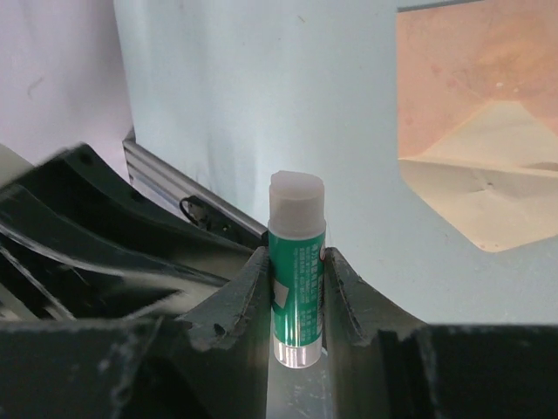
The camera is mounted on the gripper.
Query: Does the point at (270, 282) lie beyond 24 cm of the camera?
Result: Nope
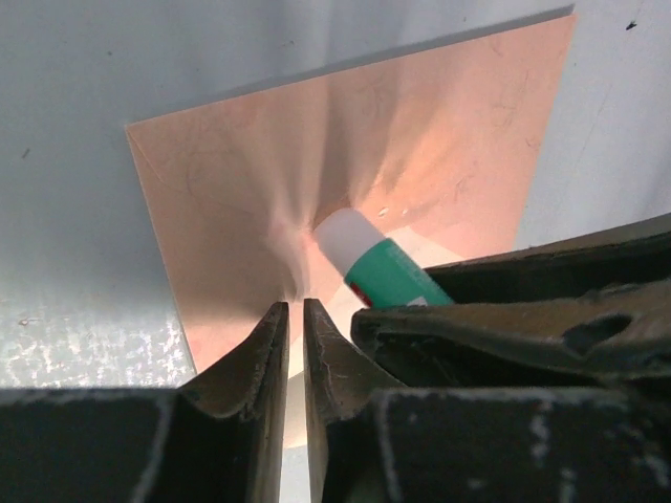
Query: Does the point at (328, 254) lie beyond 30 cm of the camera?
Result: Nope
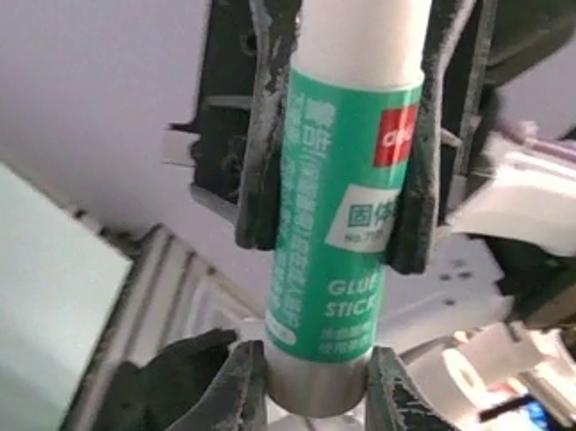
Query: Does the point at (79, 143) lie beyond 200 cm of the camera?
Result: Nope
